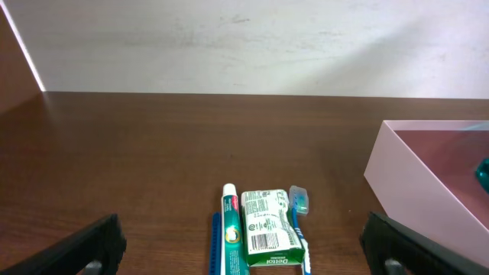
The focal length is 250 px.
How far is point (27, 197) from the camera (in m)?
0.329
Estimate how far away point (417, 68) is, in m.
0.573
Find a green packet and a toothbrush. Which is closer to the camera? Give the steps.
Green packet: pixel (273, 248), depth ≈ 23.4 cm
Toothbrush: pixel (298, 193), depth ≈ 32.0 cm
Depths: 23.4 < 32.0
Closer: green packet
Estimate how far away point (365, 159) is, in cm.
40.5
